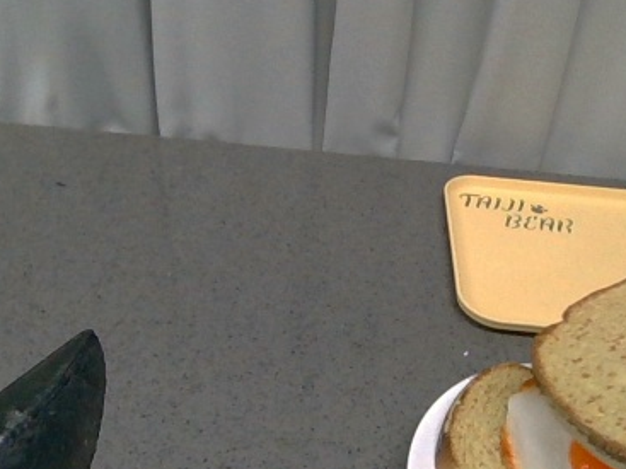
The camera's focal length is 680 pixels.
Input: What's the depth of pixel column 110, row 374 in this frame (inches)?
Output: 18.4
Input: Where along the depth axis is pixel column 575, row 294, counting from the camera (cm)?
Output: 56.7
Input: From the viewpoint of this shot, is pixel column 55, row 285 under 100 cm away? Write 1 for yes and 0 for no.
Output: 1
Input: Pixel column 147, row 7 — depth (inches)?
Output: 27.9
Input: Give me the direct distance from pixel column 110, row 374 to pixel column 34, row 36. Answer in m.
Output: 0.443
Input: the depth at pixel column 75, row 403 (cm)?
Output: 8.8
